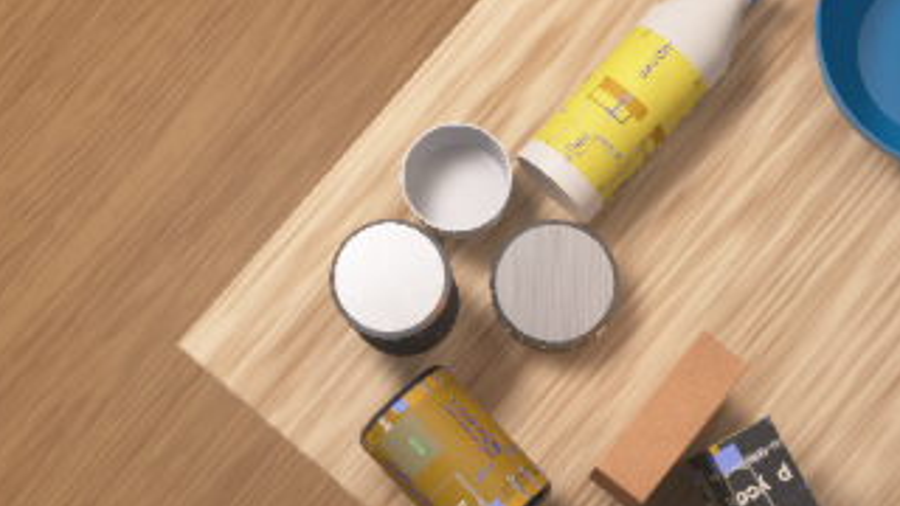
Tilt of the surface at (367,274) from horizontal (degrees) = 0
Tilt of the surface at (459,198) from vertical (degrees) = 90
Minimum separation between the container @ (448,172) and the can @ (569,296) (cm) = 1.5
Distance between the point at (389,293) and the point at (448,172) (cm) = 14.5
